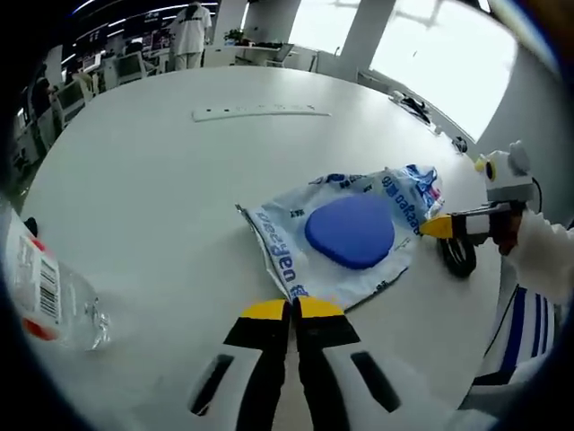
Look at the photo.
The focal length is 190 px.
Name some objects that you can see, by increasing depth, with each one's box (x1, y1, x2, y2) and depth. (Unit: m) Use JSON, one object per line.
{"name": "blue rounded object", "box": [305, 194, 395, 269], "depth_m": 0.171}
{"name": "white blue plastic bag", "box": [238, 165, 443, 310], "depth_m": 0.215}
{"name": "white power strip", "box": [192, 104, 331, 122], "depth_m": 0.270}
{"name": "office chair", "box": [265, 43, 294, 67], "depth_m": 2.205}

